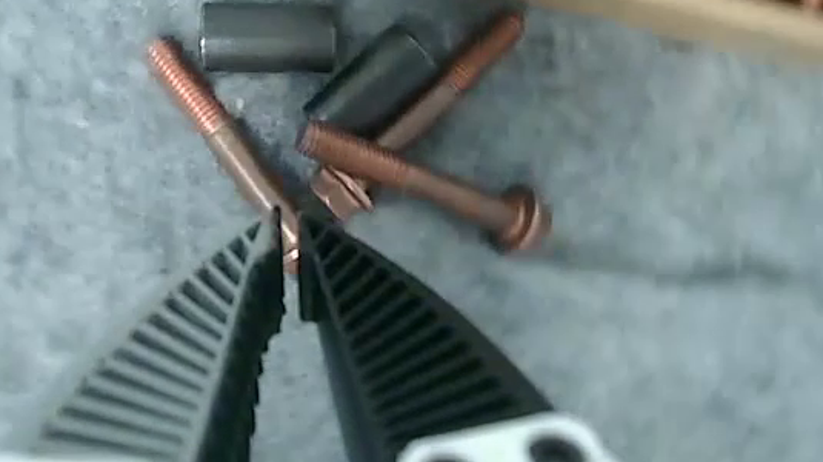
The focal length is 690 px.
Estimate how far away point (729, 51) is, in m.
0.191
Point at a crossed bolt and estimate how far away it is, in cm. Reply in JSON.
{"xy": [473, 59], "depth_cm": 18.5}
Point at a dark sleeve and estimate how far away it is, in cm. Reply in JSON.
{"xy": [373, 82], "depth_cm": 17.9}
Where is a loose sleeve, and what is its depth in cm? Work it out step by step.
Location: (268, 36)
Edge pixels: (199, 35), (339, 37)
Apparent size = sqrt((339 - 199)^2 + (37 - 35)^2) = 140 px
Real size ≈ 3.5 cm
Depth = focal length * real size / apparent size = 690 * 3.5 / 140 = 17.2 cm
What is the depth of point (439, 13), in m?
0.191
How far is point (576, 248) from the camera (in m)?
0.191
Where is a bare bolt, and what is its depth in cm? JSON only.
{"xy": [419, 179], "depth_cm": 17.8}
